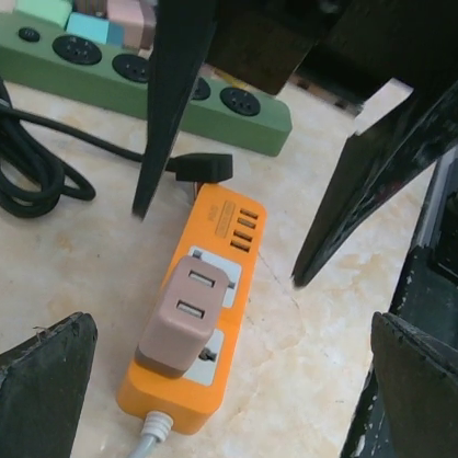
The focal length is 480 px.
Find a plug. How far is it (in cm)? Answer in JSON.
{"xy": [186, 312], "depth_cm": 20.2}
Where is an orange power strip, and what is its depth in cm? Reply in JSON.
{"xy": [221, 236], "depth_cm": 29.8}
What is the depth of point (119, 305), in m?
0.279
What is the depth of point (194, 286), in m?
0.212
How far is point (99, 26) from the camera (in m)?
0.395
